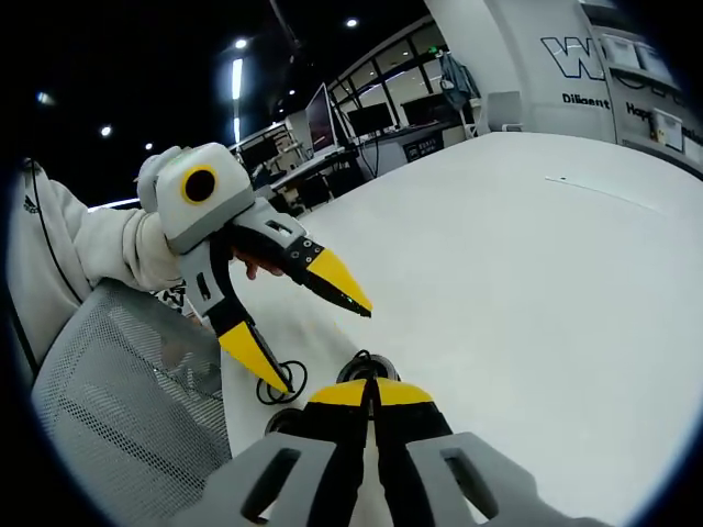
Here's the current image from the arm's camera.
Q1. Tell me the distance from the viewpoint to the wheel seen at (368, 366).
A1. 14 centimetres.

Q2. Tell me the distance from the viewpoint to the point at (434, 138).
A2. 194 centimetres.

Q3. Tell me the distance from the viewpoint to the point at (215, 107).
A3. 280 centimetres.

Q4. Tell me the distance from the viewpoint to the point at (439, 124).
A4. 186 centimetres.

